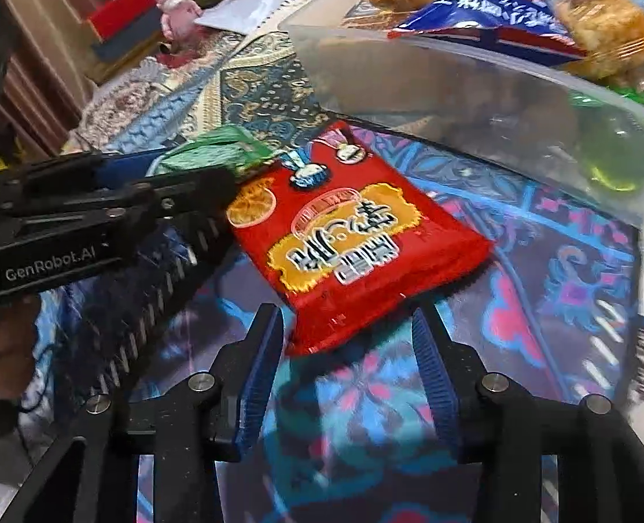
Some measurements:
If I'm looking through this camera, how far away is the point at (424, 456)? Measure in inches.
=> ~4.5 in
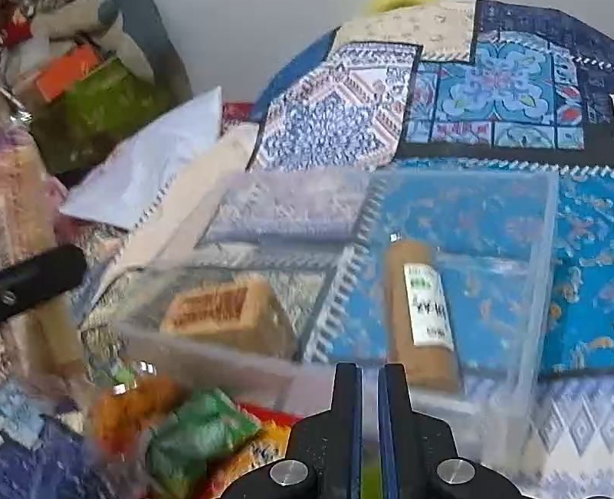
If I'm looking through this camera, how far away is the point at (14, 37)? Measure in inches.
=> ~62.1 in
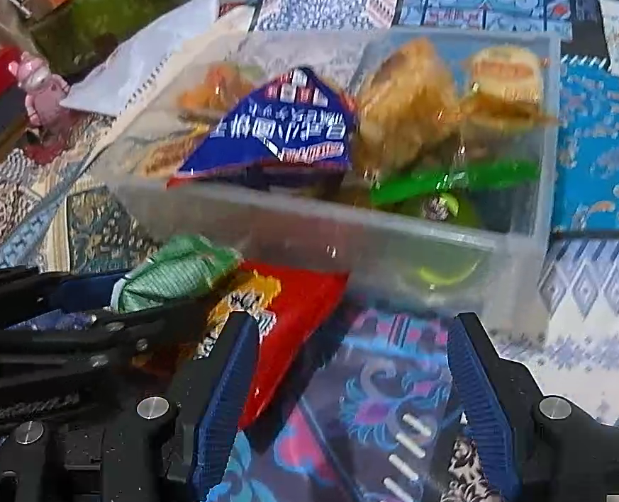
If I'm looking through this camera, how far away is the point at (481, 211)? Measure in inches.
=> ~7.6 in
